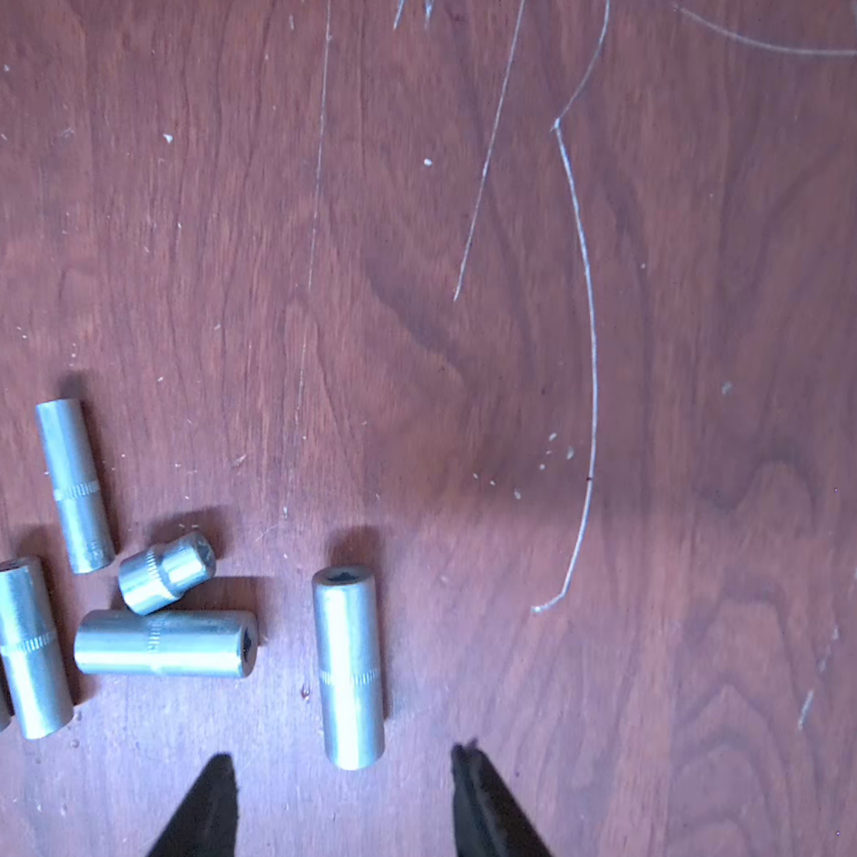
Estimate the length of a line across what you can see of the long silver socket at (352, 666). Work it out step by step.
Physical span: about 1.6 cm
Edge pixels: (319, 669), (381, 665)
Apparent span = sqrt((381 - 319)^2 + (669 - 665)^2) = 62 px
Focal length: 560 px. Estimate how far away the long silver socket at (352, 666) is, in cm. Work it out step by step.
Distance from the camera = focal length * physical span / apparent span = 560 * 1.6 / 62 = 14.5 cm
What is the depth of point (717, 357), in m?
0.13
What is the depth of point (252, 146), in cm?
14.0
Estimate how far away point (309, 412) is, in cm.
14.7
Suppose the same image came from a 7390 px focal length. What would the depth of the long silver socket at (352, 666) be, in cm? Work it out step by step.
Distance from the camera = focal length * physical span / apparent span = 7390 * 1.6 / 62 = 190.7 cm
